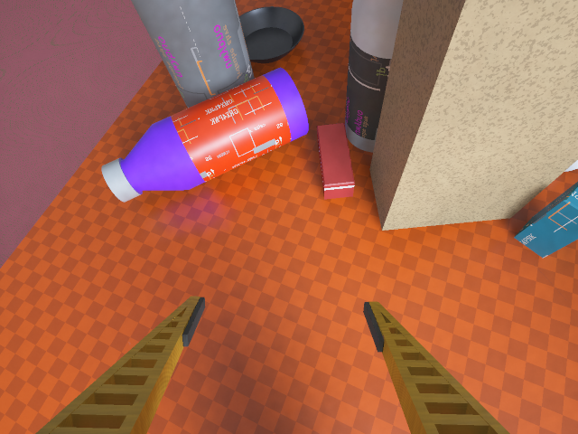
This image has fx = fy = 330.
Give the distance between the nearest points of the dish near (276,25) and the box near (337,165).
94mm

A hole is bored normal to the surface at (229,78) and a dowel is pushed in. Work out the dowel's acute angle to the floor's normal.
90°

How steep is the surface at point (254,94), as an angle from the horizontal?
7°

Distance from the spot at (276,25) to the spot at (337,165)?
195mm

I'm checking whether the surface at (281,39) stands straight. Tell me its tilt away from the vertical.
90°

